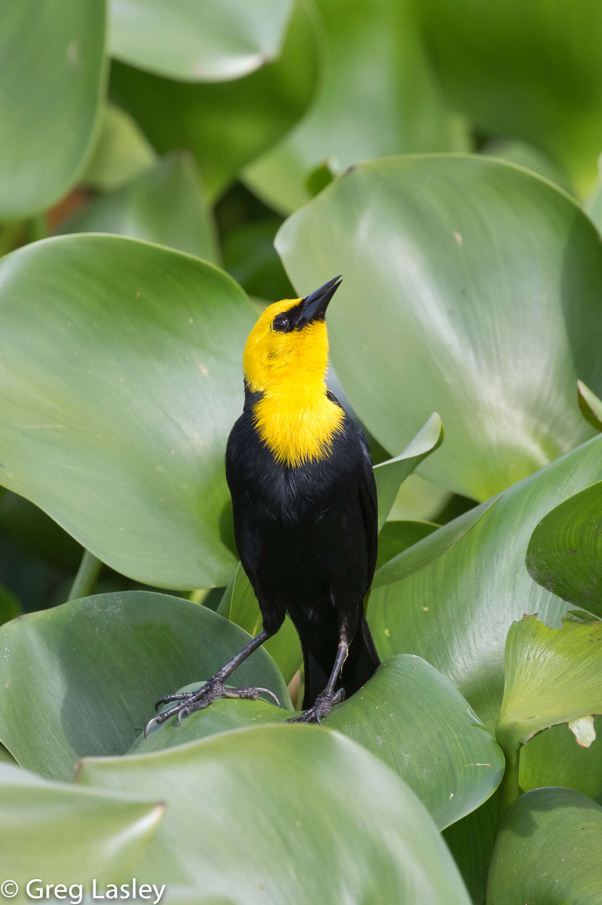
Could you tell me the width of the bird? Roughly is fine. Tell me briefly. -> 59 millimeters wide.
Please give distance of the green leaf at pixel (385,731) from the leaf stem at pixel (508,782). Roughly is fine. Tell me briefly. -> Roughly 60 millimeters.
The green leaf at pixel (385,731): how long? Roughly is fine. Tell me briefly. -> Approximately 125 millimeters.
